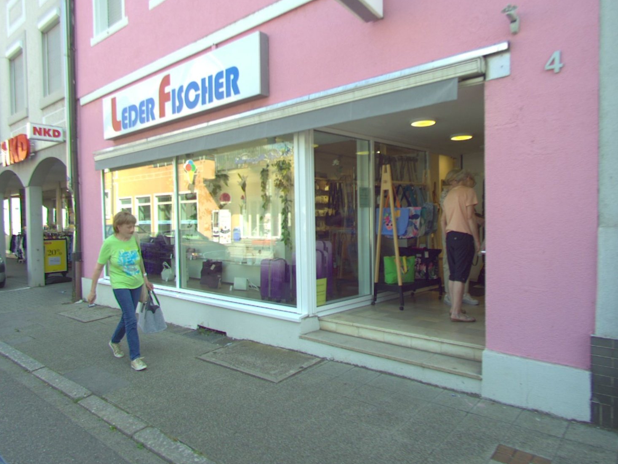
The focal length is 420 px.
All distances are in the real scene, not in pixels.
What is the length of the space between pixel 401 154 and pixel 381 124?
2375 mm

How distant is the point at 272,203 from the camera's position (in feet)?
20.4

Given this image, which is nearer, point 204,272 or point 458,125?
point 458,125

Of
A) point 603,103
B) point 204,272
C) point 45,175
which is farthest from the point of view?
point 45,175

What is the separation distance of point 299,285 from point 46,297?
6275mm

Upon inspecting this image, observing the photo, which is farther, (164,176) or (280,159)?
(164,176)

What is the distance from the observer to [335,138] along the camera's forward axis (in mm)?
5652

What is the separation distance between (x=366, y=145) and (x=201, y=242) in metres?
3.30

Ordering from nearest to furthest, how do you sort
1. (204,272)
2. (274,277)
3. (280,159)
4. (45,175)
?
(274,277) → (280,159) → (204,272) → (45,175)

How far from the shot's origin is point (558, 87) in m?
3.03

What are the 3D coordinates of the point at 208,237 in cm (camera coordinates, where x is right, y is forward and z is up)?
(-176, 729, -10)

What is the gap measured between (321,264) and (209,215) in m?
3.02

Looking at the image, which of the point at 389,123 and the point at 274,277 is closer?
the point at 389,123

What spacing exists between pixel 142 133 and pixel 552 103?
5.82 meters

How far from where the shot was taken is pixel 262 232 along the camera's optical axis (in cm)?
637

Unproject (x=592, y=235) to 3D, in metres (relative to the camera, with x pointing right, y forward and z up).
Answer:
(1.97, 2.94, -0.03)

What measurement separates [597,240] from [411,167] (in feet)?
17.4

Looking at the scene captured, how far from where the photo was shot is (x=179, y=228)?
303 inches

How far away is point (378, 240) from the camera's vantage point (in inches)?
218

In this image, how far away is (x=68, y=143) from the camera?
8314mm

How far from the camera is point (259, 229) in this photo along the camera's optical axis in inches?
253

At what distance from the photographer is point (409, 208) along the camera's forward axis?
5.15 meters

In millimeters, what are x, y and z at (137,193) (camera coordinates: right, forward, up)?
(-3430, 8328, 751)
